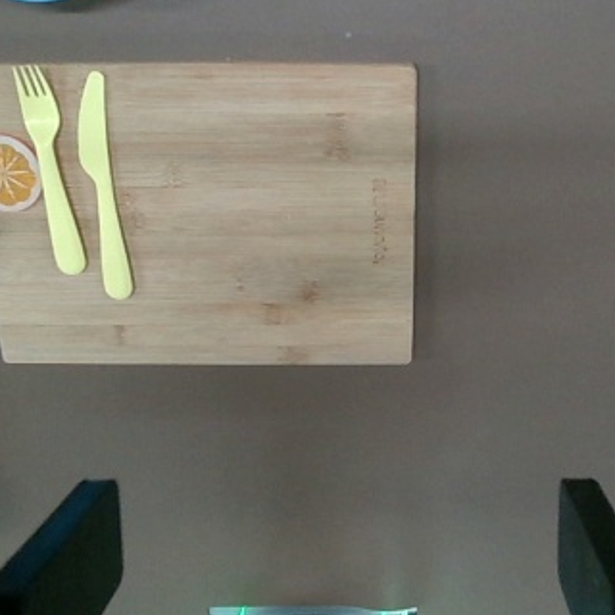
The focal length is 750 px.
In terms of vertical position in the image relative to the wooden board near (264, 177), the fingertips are further down.
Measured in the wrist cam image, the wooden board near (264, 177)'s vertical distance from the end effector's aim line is 5.5 cm up.
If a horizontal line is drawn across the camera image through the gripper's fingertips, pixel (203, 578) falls below it.
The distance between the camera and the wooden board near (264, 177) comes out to 55.3 cm.
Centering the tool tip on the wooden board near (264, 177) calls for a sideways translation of 8.3 cm to the left.
